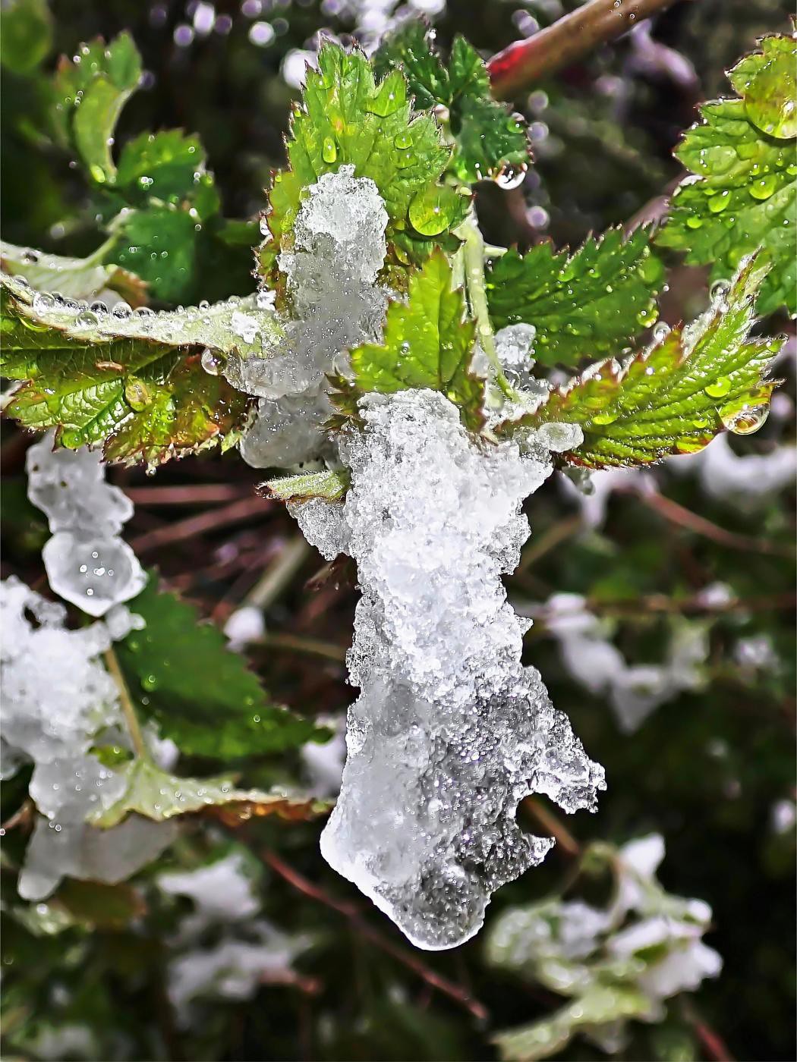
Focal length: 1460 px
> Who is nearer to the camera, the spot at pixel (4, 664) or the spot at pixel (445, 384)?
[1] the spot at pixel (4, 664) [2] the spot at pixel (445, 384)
2
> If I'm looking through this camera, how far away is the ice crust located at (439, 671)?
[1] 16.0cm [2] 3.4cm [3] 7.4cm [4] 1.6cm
1
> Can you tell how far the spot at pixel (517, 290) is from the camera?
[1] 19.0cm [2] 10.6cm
1
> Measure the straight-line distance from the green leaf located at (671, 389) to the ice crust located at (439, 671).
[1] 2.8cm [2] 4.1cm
2
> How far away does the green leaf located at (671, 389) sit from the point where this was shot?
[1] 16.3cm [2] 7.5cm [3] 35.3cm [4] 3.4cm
1
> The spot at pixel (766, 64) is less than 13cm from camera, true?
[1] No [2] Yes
1
